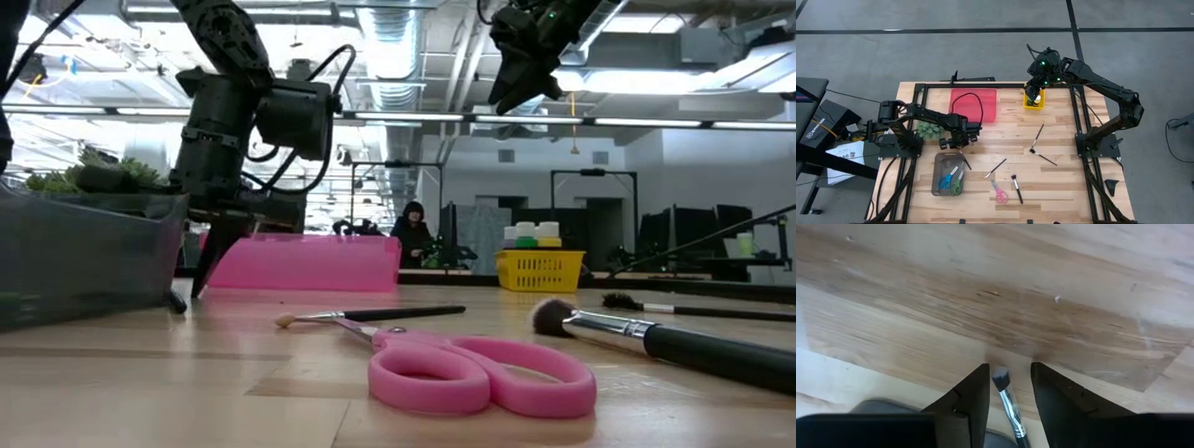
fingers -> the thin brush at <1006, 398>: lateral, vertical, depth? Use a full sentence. The arm brings its fingertips to the thin brush at <1006, 398> by translating the gripper 0.4 cm to the left, 1.6 cm down and 0.1 cm back.
